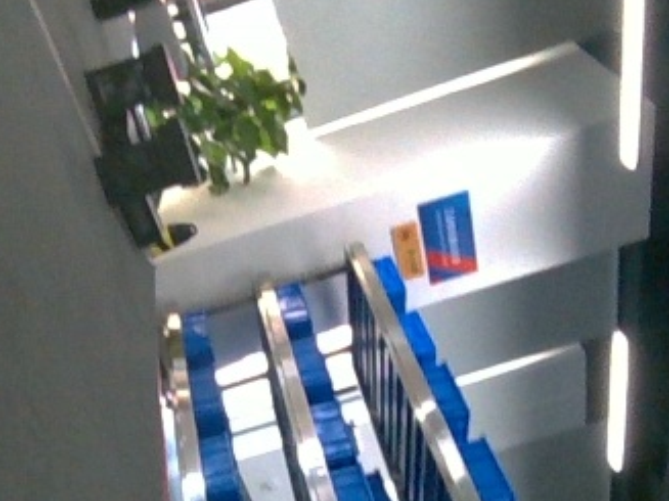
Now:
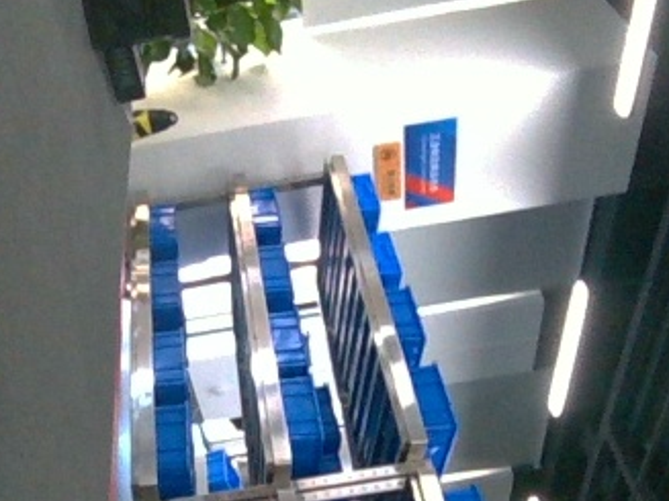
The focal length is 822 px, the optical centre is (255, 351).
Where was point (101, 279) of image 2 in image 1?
[141, 425]
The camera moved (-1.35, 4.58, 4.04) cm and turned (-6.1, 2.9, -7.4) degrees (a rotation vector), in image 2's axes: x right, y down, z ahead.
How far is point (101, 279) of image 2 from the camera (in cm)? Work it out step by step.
In image 1: (141, 425)
Lens distortion: small
Without the rotation = (141, 425) rotated by (6.1, -2.9, 7.4) degrees = (96, 320)
Parallax in y = 320 - 279 = 41 px
Pixels from centre = 320 - 351 = -31 px
Depth = (focal length * move down - pixels from centre * move ahead) / parallax = (822 * 4.58 - (-31) * 4.04) / 41 = (3764.76 - (-125.24)) / 41 = 3890 / 41 = 94.9 cm
